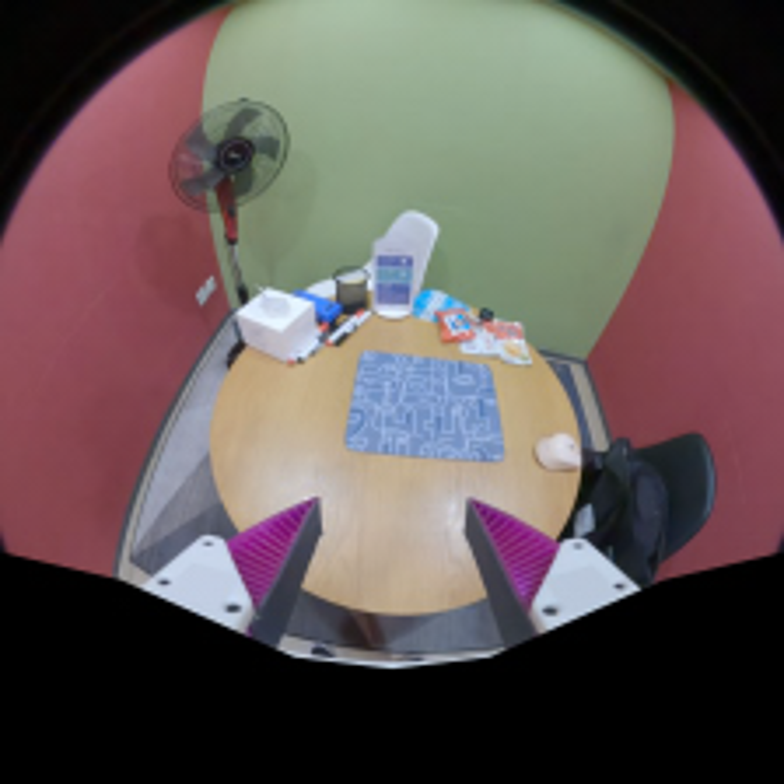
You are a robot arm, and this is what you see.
- Distance (the white box seen at (285,330), the blue-grey patterned mouse mat seen at (428,407)) (cm): 33.0
- the white box camera depth (cm): 59.1
- less depth (the white-and-blue container vs the round wooden table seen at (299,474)): round wooden table
- dist the black standing fan seen at (232,155) to the white-and-blue container seen at (407,260) (cm): 70.1
- depth at the black standing fan (cm): 63.7
- the blue-grey patterned mouse mat - width (cm): 30.0
